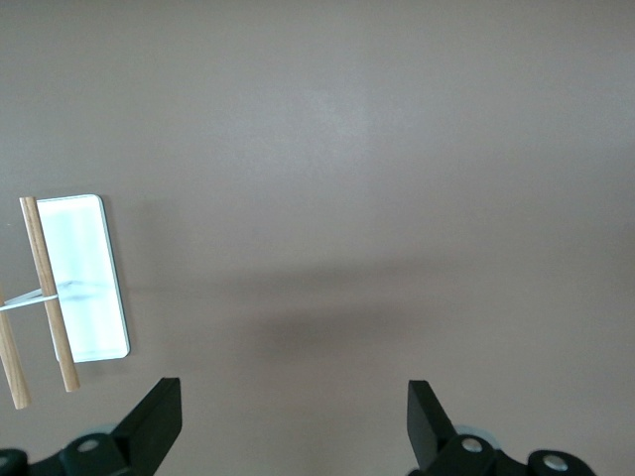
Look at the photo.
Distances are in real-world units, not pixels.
the spot at pixel (x=488, y=327) to the spot at pixel (x=573, y=447) straight line - 24.9 centimetres
the spot at pixel (x=444, y=172) to the spot at pixel (x=562, y=311) straight line - 27.3 centimetres
the spot at pixel (x=240, y=268) to the spot at pixel (x=354, y=198) straight line - 18.9 centimetres
camera depth of the spot at pixel (x=562, y=311) - 56.0 centimetres
distance from camera to the spot at pixel (x=573, y=447) - 59.7 centimetres
